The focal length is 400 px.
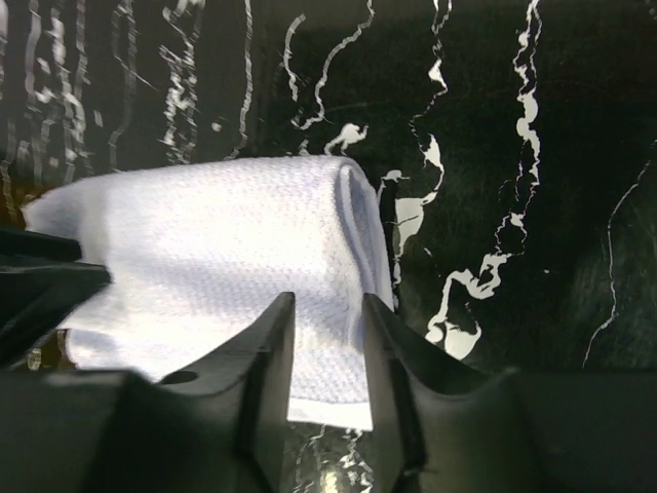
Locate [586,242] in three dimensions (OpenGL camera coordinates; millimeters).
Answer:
(100, 3, -156)

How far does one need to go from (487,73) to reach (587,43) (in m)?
0.036

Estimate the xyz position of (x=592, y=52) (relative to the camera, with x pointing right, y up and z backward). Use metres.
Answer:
(0.097, 0.074, -0.149)

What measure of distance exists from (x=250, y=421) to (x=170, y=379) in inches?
0.76

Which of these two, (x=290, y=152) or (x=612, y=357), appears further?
(x=290, y=152)

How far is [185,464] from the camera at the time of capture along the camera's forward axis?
4.6 cm

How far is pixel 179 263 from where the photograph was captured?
0.734 ft

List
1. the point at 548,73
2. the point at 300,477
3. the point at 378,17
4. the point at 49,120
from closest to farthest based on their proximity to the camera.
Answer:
1. the point at 548,73
2. the point at 378,17
3. the point at 300,477
4. the point at 49,120

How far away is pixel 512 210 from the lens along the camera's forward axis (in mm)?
166

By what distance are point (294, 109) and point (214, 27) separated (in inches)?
2.78

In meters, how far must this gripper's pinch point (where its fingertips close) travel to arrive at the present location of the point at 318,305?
0.034

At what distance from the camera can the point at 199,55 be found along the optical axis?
0.742 ft

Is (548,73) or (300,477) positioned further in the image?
(300,477)

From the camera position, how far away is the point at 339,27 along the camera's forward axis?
0.189m

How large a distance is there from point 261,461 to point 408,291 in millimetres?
127

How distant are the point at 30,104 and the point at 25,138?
0.026 metres

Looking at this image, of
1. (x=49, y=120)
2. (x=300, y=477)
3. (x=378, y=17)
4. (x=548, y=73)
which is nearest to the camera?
(x=548, y=73)

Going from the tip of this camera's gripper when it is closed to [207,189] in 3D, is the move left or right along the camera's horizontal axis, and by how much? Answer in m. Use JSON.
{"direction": "left", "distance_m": 0.062}

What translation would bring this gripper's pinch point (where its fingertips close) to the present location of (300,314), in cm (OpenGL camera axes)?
(-1.3, -1.0, -3.7)

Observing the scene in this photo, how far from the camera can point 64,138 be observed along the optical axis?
0.286 meters

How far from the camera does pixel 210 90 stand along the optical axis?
22.5 centimetres

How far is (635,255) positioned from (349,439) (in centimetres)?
15.7

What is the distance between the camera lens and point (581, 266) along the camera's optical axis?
0.517 feet

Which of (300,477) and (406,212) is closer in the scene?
(406,212)

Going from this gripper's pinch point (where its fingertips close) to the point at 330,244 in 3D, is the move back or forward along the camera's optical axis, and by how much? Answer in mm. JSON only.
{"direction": "forward", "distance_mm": 27}

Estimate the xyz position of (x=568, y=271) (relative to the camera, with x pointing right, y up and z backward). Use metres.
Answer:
(0.094, -0.008, -0.160)

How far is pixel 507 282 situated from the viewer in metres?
0.170
